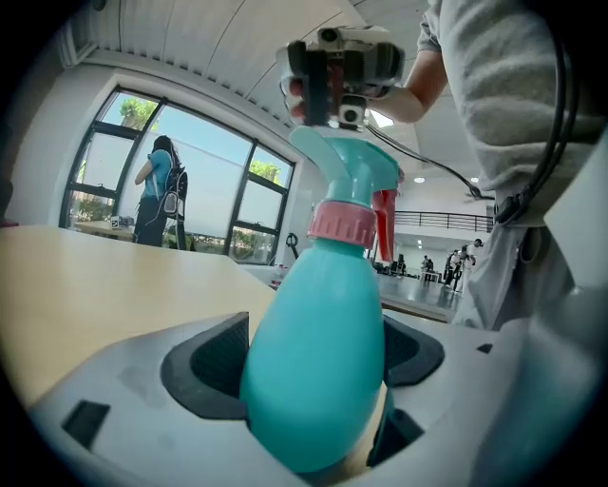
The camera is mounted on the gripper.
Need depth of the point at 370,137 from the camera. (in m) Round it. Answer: 2.0 metres
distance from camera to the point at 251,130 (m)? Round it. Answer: 1.9 metres
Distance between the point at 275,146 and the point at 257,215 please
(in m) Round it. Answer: 1.3 metres
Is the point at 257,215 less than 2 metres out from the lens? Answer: no
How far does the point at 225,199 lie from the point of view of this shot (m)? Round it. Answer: 2.1 metres
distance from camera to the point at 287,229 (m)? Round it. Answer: 2.7 metres
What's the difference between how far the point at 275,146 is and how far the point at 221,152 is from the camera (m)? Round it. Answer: 0.5 metres
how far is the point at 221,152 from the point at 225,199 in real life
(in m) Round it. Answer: 0.8 metres
